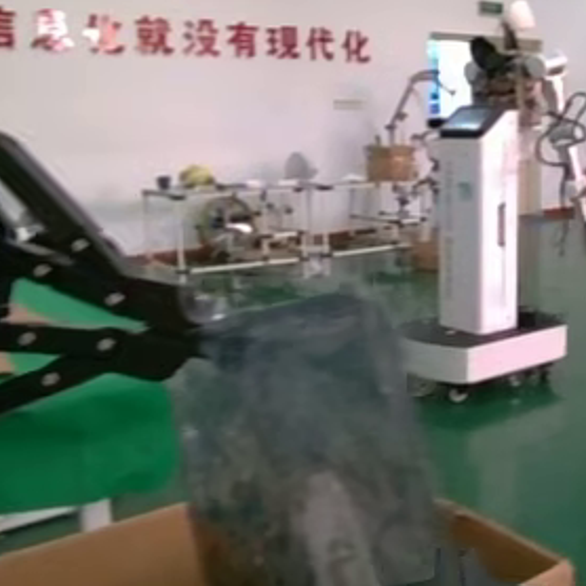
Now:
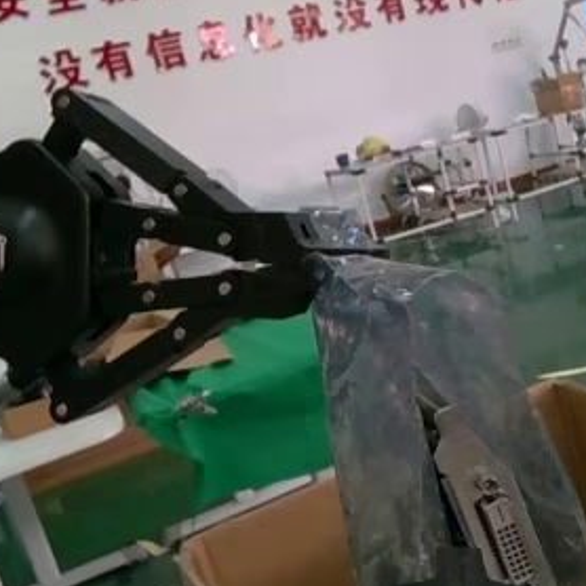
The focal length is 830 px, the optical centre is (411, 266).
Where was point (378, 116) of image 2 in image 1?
[206, 146]
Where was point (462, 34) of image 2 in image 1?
[307, 84]
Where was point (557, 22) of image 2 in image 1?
[399, 94]
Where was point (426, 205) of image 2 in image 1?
[240, 244]
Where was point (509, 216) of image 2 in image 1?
[320, 270]
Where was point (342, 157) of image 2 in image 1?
[164, 179]
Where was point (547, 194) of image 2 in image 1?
[360, 256]
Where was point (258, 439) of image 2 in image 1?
[27, 462]
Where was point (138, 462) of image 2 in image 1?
out of view
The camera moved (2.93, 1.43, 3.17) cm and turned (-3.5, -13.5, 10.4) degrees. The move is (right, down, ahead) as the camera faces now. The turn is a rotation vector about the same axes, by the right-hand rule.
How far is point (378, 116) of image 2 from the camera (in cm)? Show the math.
Same point in image 1: (206, 146)
Lens distortion: small
With the camera's turn undone = (206, 146) rotated by (3.5, 13.5, -10.4) degrees = (381, 119)
Shift in x = 381 - 378 = 3 px, too small to triangulate
Depth ~ 598.8 cm
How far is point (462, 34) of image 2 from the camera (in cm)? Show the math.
Same point in image 1: (307, 84)
Lens distortion: small
With the camera's turn undone = (307, 84) rotated by (3.5, 13.5, -10.4) degrees = (466, 36)
Shift in x = 466 - 462 = 4 px, too small to triangulate
Depth ~ 619.4 cm
